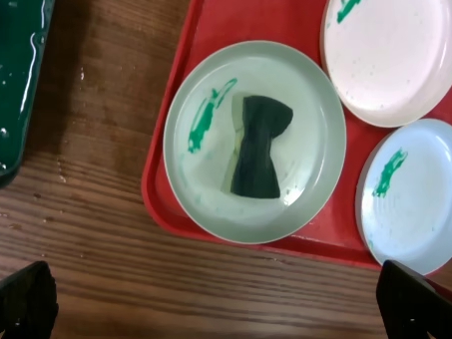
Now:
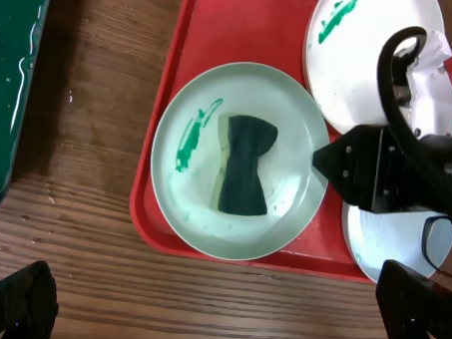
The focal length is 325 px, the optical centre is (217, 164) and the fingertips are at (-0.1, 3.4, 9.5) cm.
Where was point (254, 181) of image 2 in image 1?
[267, 164]
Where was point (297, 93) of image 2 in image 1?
[313, 74]
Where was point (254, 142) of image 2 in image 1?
[269, 124]
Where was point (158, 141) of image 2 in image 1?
[170, 121]
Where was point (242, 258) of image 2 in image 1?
[253, 242]
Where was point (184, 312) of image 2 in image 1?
[193, 294]
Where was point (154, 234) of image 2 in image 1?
[165, 215]
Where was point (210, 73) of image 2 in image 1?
[224, 51]
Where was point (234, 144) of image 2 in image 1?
[249, 125]
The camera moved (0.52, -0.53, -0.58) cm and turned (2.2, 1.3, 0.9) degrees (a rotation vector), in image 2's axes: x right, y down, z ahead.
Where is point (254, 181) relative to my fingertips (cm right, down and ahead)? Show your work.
Match in image 1: (267, 164)
Lens distortion: small
Without the rotation = (267, 164) rotated by (-2.2, -1.3, -0.9) degrees = (260, 176)
Shift in x = 260 - 254 = 6 px, too small to triangulate
Depth ≈ 29.7 cm
Right of the camera = (x - centre x) * depth / focal length = (254 - 217) * 29.7 / 325 = 3.4 cm
Down from the camera = (y - centre y) * depth / focal length = (181 - 164) * 29.7 / 325 = 1.6 cm
From the fingertips = (right, down, depth) - fingertips = (3.4, 1.6, 29.7) - (-0.1, 3.4, 9.5) = (3.5, -1.8, 20.2) cm
Between the fingers? no
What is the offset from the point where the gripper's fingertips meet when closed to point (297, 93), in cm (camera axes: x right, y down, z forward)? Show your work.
Match in image 1: (313, 74)
Lens distortion: small
Without the rotation = (313, 74) rotated by (-2.2, -1.3, -0.9) degrees = (303, 86)
Shift in y = 86 - 93 = -7 px, too small to triangulate
Depth ≈ 32.1 cm
Right of the camera = (x - centre x) * depth / focal length = (297 - 217) * 32.1 / 325 = 7.9 cm
Down from the camera = (y - centre y) * depth / focal length = (93 - 164) * 32.1 / 325 = -7.0 cm
From the fingertips = (right, down, depth) - fingertips = (7.9, -7.0, 32.1) - (-0.1, 3.4, 9.5) = (8.0, -10.4, 22.6) cm
Between the fingers? no
